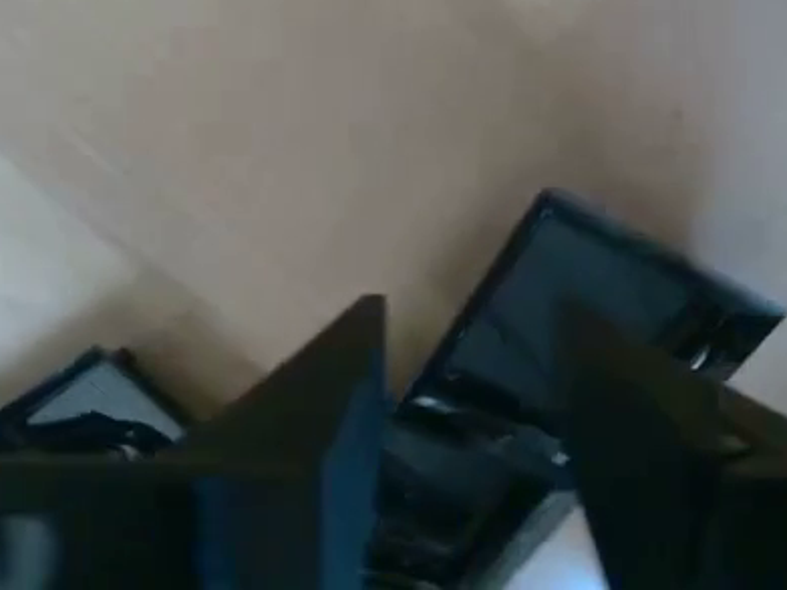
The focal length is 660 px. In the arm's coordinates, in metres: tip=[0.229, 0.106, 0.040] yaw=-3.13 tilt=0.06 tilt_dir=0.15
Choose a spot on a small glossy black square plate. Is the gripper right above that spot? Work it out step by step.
Small glossy black square plate: at (586, 339)
Spot straight below the gripper: (469, 307)
Offset right in the image ≈ 0.015 m
Offset up in the image ≈ 0.010 m (as if seen from straight overhead; perspective puts the point's pixel below the landing spot)
Image right, in the arm's axes = (cos(yaw), sin(yaw)) = (cos(-3.13), sin(-3.13)) = (-1.000, -0.012)
Image up, in the arm's axes = (-sin(yaw), cos(yaw)) = (0.012, -1.000)
Move = offset right × image right + offset up × image up = 0.015 × (-1.000, -0.012) + 0.010 × (0.012, -1.000) = (-0.015, -0.010) m
New position = tip + move = (0.229, 0.106) + (-0.015, -0.010) = (0.214, 0.096) m
Length of the move = √((-0.015)² + (-0.010)²) = 0.018 m
Lined up (within 0.02 m)? 0.018 < 0.02, so yes
